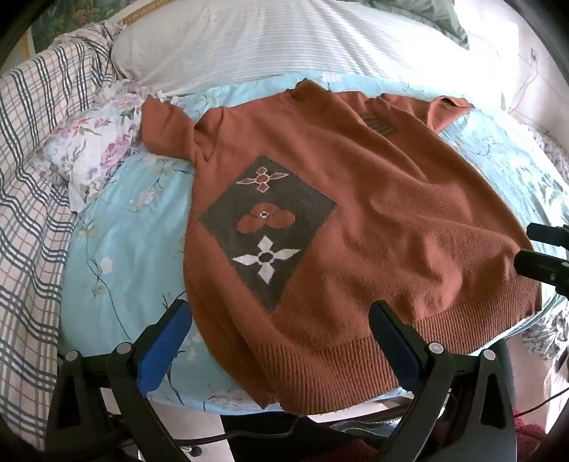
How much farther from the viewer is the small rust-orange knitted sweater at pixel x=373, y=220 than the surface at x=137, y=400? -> 0.204 meters.
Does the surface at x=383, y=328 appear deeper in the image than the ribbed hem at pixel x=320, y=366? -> No.
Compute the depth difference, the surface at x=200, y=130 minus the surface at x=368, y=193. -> 0.132 meters farther.
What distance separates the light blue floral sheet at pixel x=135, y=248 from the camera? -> Roughly 0.268 meters from the viewpoint.
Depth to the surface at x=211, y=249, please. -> 0.248 meters from the camera.
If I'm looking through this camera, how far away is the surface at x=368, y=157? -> Approximately 0.305 meters.
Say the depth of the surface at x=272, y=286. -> Estimated at 0.215 meters.
